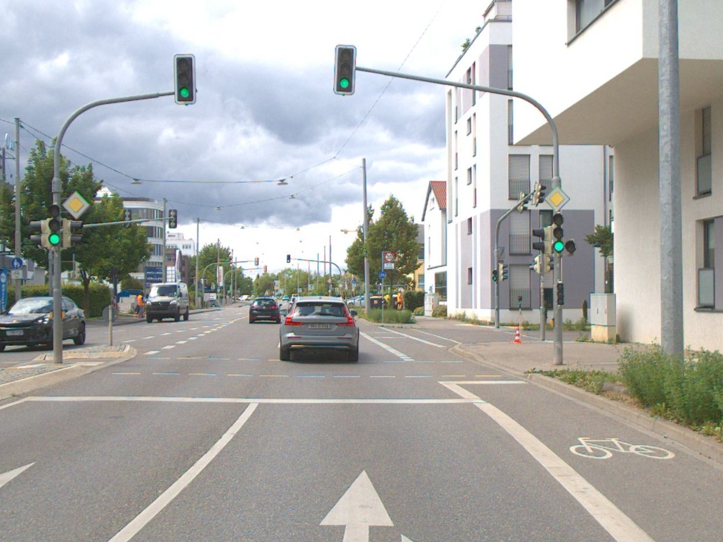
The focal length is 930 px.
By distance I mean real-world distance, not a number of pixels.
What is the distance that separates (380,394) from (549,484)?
24.3 feet

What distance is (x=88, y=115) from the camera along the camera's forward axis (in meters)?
19.9

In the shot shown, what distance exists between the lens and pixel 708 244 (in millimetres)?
24879

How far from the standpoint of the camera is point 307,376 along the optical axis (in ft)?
60.6

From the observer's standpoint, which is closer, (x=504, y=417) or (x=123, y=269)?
(x=504, y=417)

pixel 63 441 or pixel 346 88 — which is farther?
pixel 346 88

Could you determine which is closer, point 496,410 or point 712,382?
point 712,382

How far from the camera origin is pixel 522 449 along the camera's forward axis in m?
9.48

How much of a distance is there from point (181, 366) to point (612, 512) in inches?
566

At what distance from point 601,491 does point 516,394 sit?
741 cm

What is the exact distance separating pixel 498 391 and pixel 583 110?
468 inches

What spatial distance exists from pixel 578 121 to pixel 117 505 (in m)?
22.1

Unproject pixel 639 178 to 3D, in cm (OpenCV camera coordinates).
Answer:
(870, -276, 2898)

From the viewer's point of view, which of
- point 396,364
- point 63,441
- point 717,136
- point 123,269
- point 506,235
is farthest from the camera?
point 123,269

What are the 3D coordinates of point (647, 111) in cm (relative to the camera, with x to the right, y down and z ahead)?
(780, -415, 2532)

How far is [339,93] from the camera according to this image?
783 inches

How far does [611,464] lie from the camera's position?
28.5ft

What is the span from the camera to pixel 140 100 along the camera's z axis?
20.0 m

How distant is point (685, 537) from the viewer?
6023 millimetres

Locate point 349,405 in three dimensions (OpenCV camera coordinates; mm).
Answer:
(-181, 1858, 13365)

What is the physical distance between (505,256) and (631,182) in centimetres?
1813

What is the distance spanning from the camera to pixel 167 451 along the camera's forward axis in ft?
30.2

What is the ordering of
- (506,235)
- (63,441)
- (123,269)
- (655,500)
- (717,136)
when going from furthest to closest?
(123,269), (506,235), (717,136), (63,441), (655,500)
